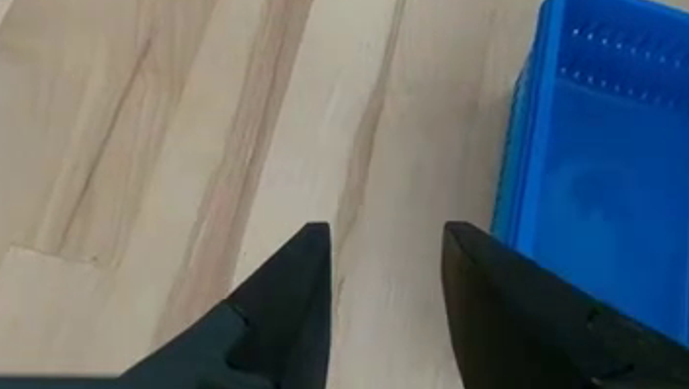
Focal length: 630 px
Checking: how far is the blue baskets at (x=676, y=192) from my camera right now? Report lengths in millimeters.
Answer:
309
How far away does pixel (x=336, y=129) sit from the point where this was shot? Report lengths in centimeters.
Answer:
29.9
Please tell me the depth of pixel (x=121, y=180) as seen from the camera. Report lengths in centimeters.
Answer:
27.6
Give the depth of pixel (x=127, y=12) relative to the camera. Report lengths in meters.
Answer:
0.300
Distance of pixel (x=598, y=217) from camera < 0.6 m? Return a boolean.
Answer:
true
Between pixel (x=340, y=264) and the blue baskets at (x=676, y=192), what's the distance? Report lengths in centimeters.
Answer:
16.7
